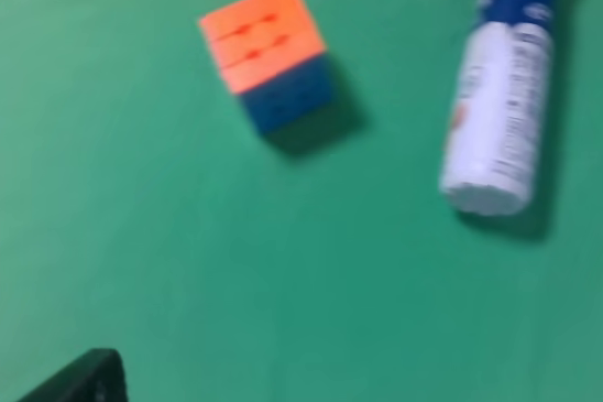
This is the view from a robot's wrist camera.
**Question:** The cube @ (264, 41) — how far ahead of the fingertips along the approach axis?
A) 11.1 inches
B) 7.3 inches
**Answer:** A

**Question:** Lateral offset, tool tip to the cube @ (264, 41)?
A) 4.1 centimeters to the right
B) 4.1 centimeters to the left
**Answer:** B

